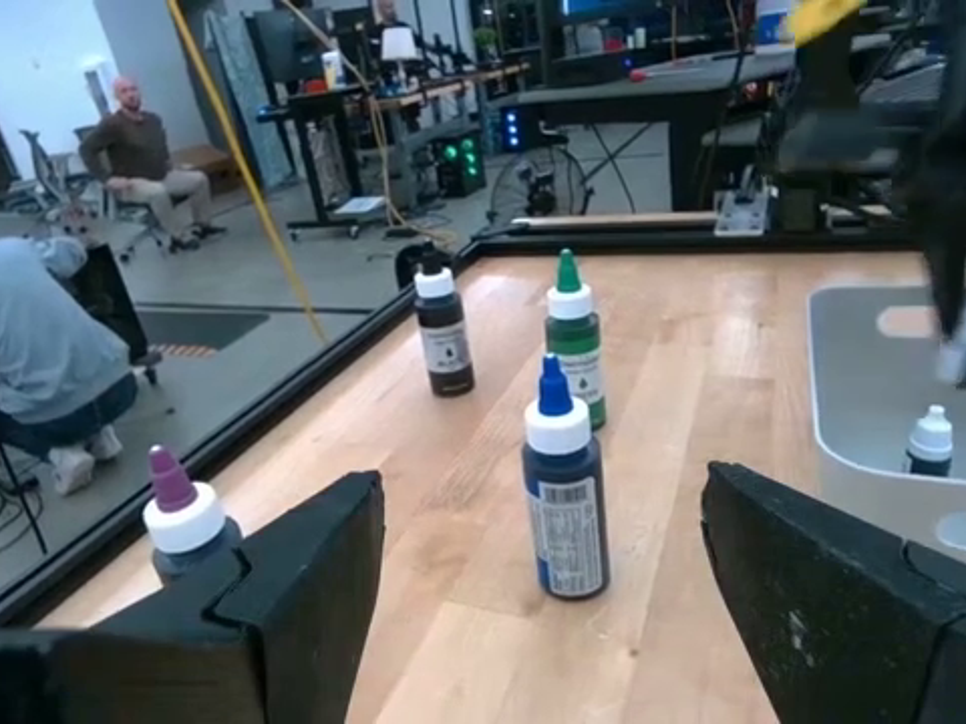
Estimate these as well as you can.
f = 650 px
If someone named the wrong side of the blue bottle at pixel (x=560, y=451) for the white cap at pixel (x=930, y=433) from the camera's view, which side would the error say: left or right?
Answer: left
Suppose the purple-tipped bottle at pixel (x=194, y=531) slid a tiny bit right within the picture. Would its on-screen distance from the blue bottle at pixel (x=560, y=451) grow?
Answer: no
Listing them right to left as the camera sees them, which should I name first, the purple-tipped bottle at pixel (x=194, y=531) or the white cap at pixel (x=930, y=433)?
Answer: the white cap
